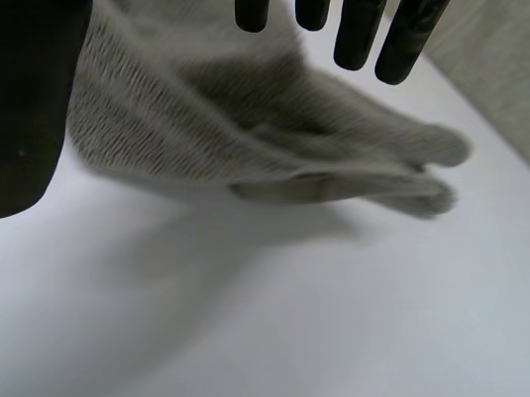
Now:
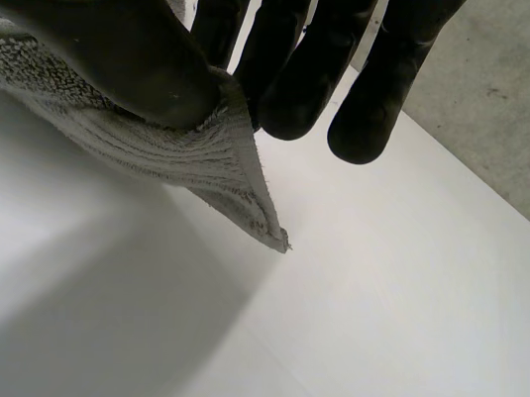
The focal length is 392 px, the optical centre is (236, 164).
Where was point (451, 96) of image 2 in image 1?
out of view
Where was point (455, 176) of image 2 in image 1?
out of view
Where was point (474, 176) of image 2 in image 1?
out of view
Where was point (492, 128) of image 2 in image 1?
out of view
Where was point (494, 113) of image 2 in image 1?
out of view
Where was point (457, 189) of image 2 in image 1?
out of view
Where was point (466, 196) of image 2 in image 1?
out of view
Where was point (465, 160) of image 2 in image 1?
out of view
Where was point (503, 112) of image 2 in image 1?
out of view
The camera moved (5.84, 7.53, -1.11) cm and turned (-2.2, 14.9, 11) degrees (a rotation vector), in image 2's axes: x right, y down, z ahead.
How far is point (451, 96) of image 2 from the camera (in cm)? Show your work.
In image 1: out of view, so can't triangulate
Depth ≈ 59.9 cm
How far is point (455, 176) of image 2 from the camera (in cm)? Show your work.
In image 1: out of view, so can't triangulate
Depth ≈ 56.8 cm
